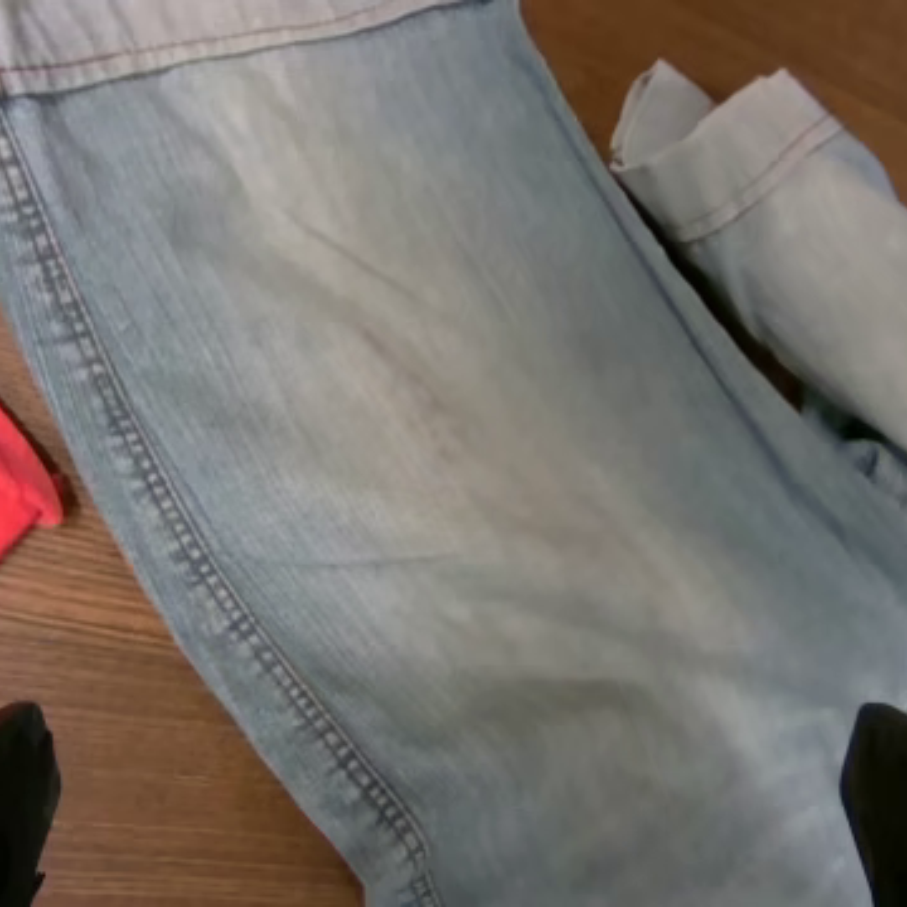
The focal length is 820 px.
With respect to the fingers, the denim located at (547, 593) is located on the right.
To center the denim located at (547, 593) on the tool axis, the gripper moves 3.2cm to the right and 9.9cm down.
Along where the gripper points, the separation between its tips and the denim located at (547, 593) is 16.9cm.
